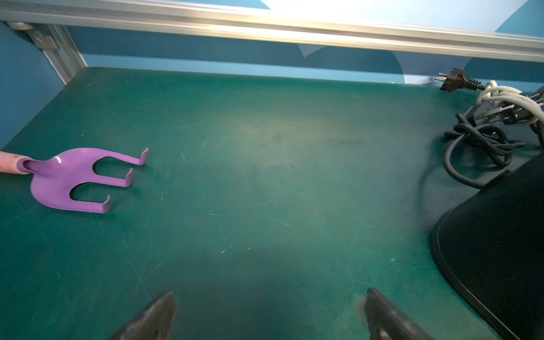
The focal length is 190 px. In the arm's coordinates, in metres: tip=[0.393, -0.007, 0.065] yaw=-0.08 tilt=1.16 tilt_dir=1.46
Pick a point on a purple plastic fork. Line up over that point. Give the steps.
Purple plastic fork: pixel (73, 176)
Spot straight below the gripper: (263, 301)
Error right in the image ≈ -0.186 m
Error up in the image ≈ 0.094 m
Image right, in the arm's axes = (cos(yaw), sin(yaw)) = (cos(-0.08), sin(-0.08)) = (0.997, -0.080)
Image up, in the arm's axes = (-sin(yaw), cos(yaw)) = (0.080, 0.997)
Move = error right × image right + error up × image up = -0.186 × (0.997, -0.080) + 0.094 × (0.080, 0.997) = (-0.178, 0.109) m
Target = tip + move = (0.393, -0.007) + (-0.178, 0.109) = (0.215, 0.102) m
Distance to move = √((-0.178)² + 0.109²) = 0.209 m
Already lined up (within 0.02 m)? 0.209 ≥ 0.02, so no
